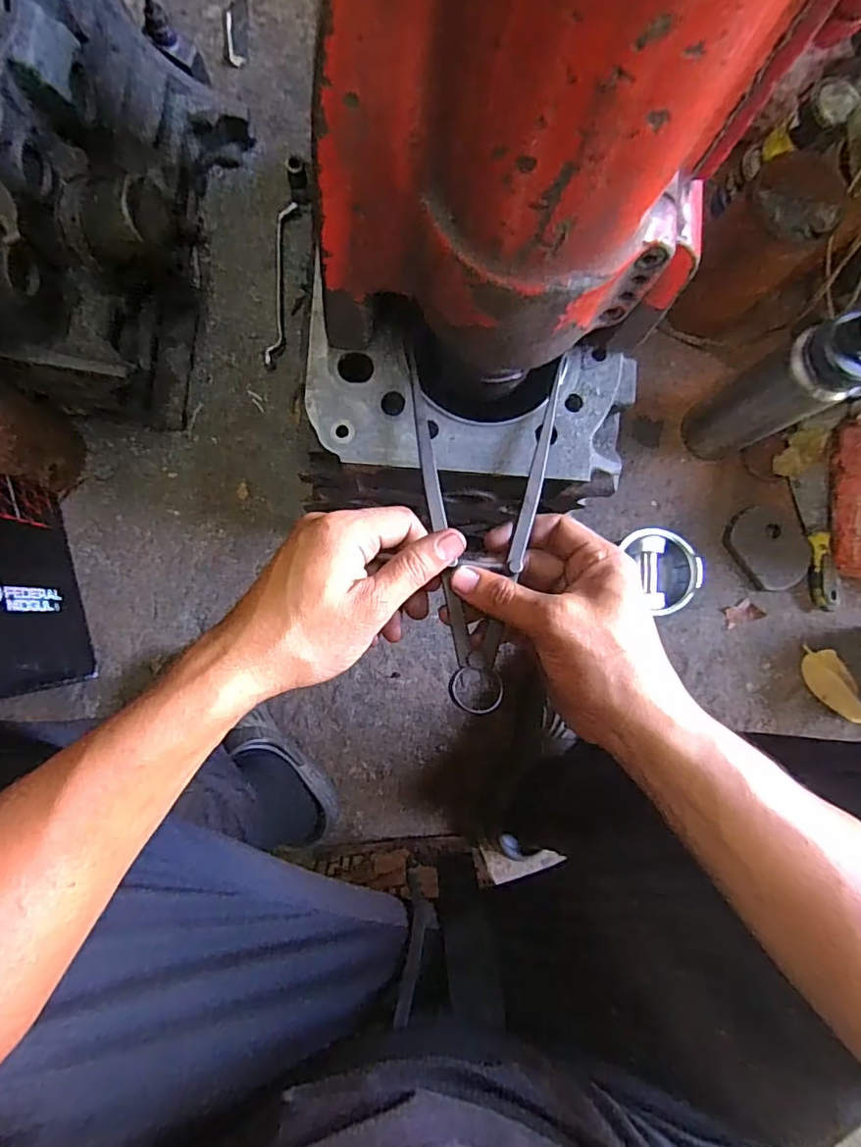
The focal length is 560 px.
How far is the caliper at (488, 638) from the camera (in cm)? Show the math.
Opposite edges: (566, 355), (469, 714)
Real size ≈ 21.1 cm
Size in the image = √((566 − 469)² + (714 − 355)²) = 372 px
Depth = focal length × real size ÷ size in the image = 560 × 21.1 ÷ 372 = 31.8 cm
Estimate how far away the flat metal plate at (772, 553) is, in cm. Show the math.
Opposite edges: (724, 546), (810, 546)
Real size ≈ 11.4 cm
Size in the image = 810 − 724 = 86 px
Depth = focal length × real size ÷ size in the image = 560 × 11.4 ÷ 86 = 74.2 cm
